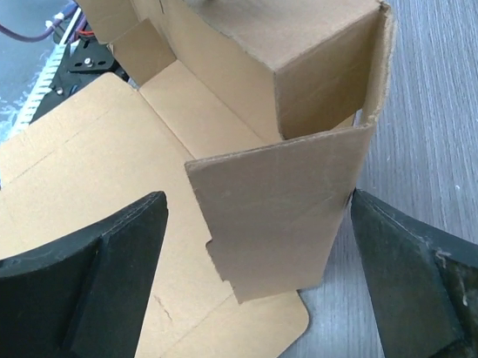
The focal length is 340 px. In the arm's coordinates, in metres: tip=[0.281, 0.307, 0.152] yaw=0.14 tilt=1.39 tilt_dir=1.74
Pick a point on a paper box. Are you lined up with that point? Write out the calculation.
Paper box: pixel (270, 191)
Spot straight below the gripper: (255, 196)
Offset right in the image ~ 0.008 m
Offset up in the image ~ -0.006 m
Image right, in the arm's axes = (cos(yaw), sin(yaw)) = (cos(0.14), sin(0.14)) = (0.990, 0.140)
Image up, in the arm's axes = (-sin(yaw), cos(yaw)) = (-0.140, 0.990)
Move = offset right * image right + offset up * image up = 0.008 * (0.990, 0.140) + (-0.006) * (-0.140, 0.990) = (0.009, -0.005) m
Target = tip + move = (0.281, 0.307) + (0.009, -0.005) = (0.290, 0.302) m
Distance to move = sqrt(0.009**2 + (-0.005)**2) = 0.010 m
Lined up (within 0.02 m)? 0.010 < 0.02, so yes
